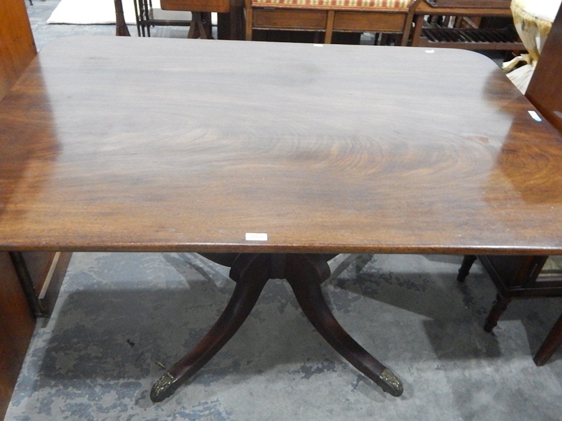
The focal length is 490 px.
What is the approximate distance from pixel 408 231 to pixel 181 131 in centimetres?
55

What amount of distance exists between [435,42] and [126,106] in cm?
231

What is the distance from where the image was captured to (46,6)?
4.34 m

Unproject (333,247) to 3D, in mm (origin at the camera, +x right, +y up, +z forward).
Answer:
(87, -62, 815)

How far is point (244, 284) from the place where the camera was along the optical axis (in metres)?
1.47

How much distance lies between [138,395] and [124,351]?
0.54ft

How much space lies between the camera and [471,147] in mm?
1086

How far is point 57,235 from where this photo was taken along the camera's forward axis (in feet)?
2.62

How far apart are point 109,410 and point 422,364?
951 mm

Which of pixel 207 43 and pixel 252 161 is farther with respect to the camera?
pixel 207 43

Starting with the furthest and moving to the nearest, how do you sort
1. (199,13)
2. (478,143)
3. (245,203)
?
(199,13)
(478,143)
(245,203)

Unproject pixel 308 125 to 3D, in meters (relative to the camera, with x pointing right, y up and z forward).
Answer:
(0.07, 0.20, 1.14)

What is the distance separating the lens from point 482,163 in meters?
1.04

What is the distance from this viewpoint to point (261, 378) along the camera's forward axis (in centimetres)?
150

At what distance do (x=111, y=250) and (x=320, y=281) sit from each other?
0.78m

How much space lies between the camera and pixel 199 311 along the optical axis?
169 centimetres

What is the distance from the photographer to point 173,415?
1.39 m

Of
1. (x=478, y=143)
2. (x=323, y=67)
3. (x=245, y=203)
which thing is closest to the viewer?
(x=245, y=203)

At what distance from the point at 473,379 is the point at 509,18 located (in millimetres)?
2624

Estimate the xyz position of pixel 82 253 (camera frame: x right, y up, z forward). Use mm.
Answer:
(-768, -167, 1916)

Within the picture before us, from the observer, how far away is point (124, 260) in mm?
1879

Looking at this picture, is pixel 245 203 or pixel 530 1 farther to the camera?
pixel 530 1

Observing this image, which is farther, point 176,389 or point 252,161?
point 176,389
